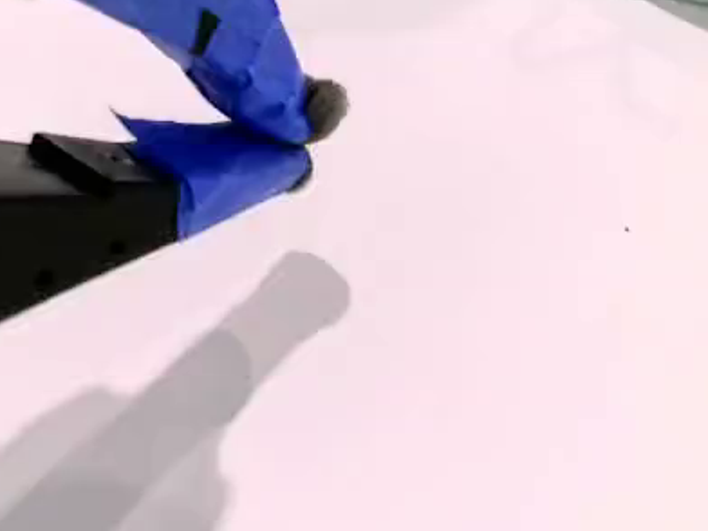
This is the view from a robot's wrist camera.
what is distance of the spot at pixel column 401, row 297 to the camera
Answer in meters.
0.150 m from the camera.
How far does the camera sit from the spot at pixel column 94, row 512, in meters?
Somewhere near 0.145 m.
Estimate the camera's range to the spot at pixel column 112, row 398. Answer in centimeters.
Close to 16.0 cm.
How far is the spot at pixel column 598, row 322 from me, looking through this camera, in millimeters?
Somewhere near 132 mm.
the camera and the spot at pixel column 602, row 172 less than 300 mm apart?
Yes
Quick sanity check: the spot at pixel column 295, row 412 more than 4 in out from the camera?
Yes
